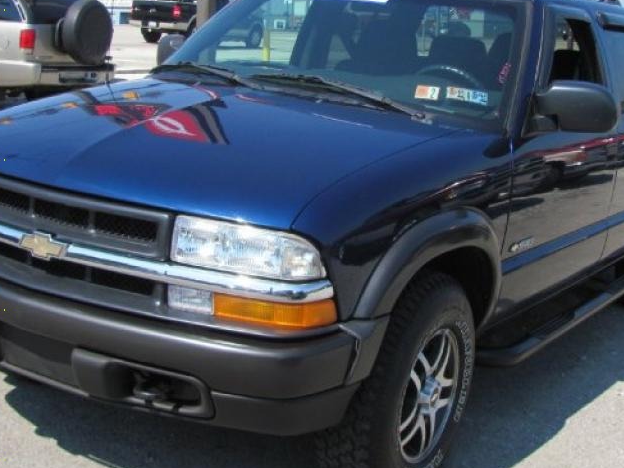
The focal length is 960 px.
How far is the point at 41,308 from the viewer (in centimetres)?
294

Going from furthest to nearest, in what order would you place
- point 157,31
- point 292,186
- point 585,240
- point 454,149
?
point 157,31
point 585,240
point 454,149
point 292,186

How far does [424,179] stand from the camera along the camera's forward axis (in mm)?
3224

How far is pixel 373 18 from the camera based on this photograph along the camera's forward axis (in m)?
4.21

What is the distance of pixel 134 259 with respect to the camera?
2.87 metres

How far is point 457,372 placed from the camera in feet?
11.7

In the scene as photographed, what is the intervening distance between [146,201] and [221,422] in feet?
2.29

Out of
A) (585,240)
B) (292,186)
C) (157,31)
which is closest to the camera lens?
(292,186)

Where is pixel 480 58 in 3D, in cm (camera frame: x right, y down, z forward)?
(71, -74, 403)

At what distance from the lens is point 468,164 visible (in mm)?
3478

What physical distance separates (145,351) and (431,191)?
3.61ft

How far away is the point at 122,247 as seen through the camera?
2.91 meters

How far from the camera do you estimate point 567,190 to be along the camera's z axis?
4.24 metres

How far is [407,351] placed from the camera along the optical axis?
3.13m

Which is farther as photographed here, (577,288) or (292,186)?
(577,288)

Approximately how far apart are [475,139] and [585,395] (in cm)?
162

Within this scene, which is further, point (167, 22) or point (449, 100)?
point (167, 22)

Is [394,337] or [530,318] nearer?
[394,337]

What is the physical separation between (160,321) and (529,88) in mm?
1946

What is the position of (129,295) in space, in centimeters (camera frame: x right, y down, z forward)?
(-55, 19, 291)

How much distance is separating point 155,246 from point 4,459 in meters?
1.15

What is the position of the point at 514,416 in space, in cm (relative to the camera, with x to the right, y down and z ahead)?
(89, 80, 426)

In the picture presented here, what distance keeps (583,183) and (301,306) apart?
209 cm
